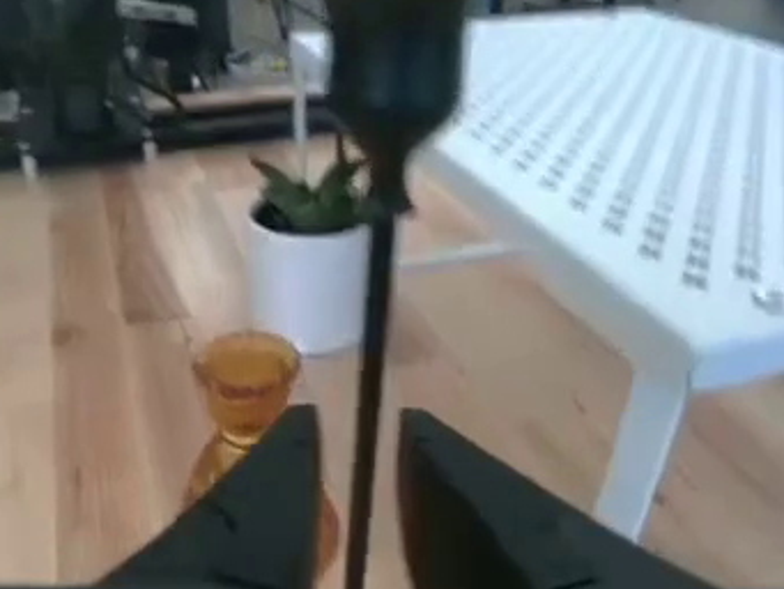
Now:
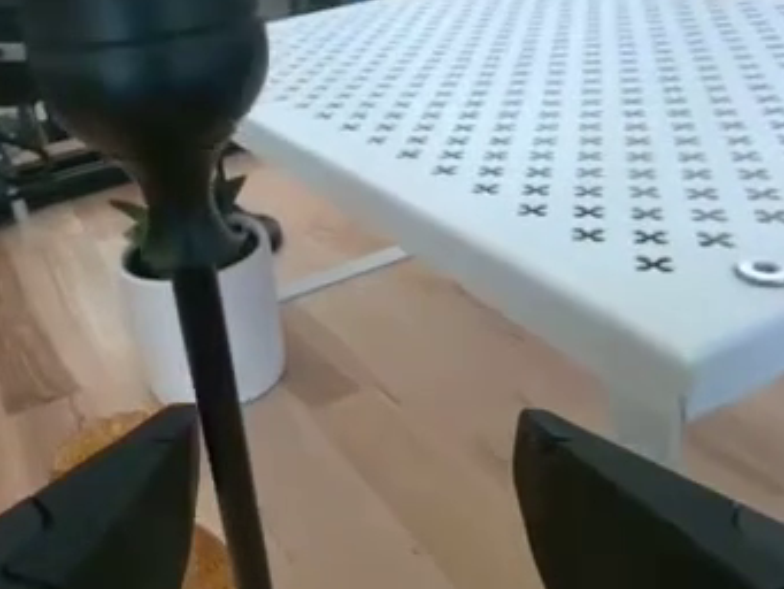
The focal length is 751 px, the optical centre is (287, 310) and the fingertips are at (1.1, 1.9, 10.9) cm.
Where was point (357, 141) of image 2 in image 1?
[479, 147]
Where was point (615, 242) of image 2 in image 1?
[668, 261]
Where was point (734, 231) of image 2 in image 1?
[764, 268]
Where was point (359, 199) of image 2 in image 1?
[471, 194]
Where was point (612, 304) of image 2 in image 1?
[652, 304]
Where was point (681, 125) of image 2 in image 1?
[752, 181]
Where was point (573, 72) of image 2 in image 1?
[673, 121]
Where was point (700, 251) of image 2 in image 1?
[731, 278]
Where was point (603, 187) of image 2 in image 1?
[672, 220]
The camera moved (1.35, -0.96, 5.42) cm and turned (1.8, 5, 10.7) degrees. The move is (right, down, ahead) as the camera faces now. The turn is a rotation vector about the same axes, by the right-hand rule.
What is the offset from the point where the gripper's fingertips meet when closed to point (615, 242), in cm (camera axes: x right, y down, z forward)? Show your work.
Same point in image 1: (668, 261)
Lens distortion: small
Corrected for the turn = (668, 261) rotated by (-1.8, -5, -10.7) degrees = (576, 225)
Shift in x = 576 - 615 = -39 px
Pixels from centre = 576 - 287 = 289 px
Depth = (focal length * move right - pixels from centre * move ahead) / shift = (751 * 1.35 - 289 * 5.42) / (-39) = (1013.85 - 1566.38) / (-39) = -552.53 / (-39) = 14.2 cm
Right of the camera = (x - centre x) * depth / focal length = (615 - 287) * 14.2 / 751 = 6.2 cm
Down from the camera = (y - centre y) * depth / focal length = (242 - 310) * 14.2 / 751 = -1.3 cm
Offset = (right, down, depth) - fingertips = (6.2, -1.3, 14.2) - (1.1, 1.9, 10.9) = (5.1, -3.2, 3.3) cm
Is that point where the fingertips would close? no
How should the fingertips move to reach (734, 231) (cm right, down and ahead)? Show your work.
Same point in image 1: (764, 268)
Lens distortion: small
Corrected for the turn = (764, 268) rotated by (-1.8, -5, -10.7) degrees = (663, 216)
Shift in x = 663 - 734 = -71 px
Pixels from centre = 663 - 287 = 376 px
Depth = (focal length * move right - pixels from centre * move ahead) / shift = (751 * 1.35 - 376 * 5.42) / (-71) = (1013.85 - 2037.92) / (-71) = -1024.07 / (-71) = 14.4 cm
Right of the camera = (x - centre x) * depth / focal length = (734 - 287) * 14.4 / 751 = 8.6 cm
Down from the camera = (y - centre y) * depth / focal length = (231 - 310) * 14.4 / 751 = -1.5 cm
Offset = (right, down, depth) - fingertips = (8.6, -1.5, 14.4) - (1.1, 1.9, 10.9) = (7.5, -3.4, 3.5) cm
Is that point where the fingertips would close? no
